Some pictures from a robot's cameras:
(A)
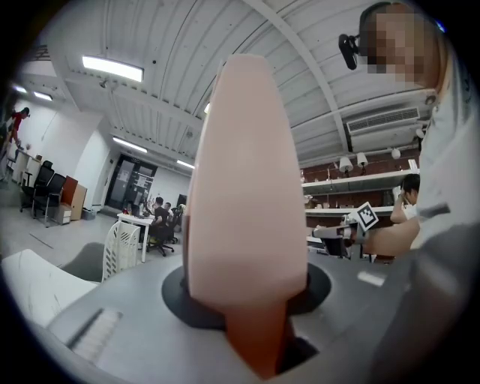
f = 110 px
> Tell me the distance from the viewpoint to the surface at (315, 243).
approx. 1.49 m
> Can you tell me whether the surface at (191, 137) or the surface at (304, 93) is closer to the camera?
the surface at (304, 93)
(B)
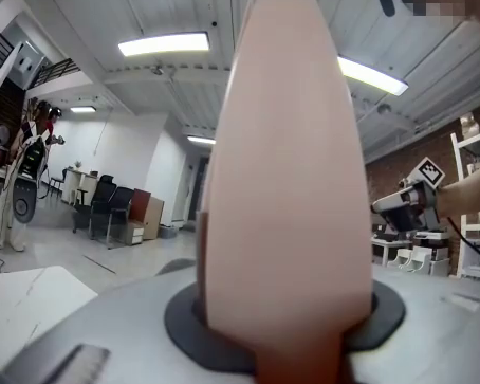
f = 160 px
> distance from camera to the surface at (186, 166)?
approx. 4.82 m
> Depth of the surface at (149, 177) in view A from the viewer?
approx. 4.10 m
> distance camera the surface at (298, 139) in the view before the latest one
approx. 2.13 m
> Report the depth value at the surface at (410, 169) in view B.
approx. 1.78 m
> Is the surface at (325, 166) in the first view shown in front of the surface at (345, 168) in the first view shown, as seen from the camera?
no
